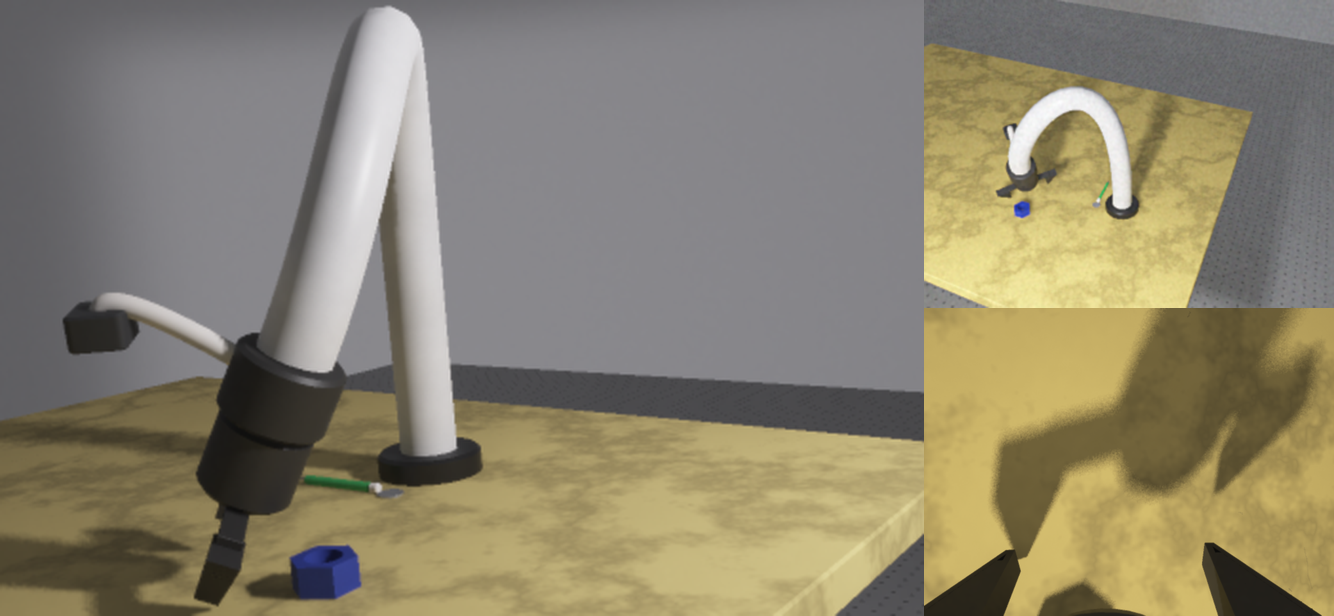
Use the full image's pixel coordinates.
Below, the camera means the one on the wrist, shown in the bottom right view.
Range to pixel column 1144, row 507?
16.5 cm
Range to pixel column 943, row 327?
14.6 cm
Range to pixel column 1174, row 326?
17.0 cm
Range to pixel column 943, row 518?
14.5 cm
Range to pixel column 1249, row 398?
17.9 cm
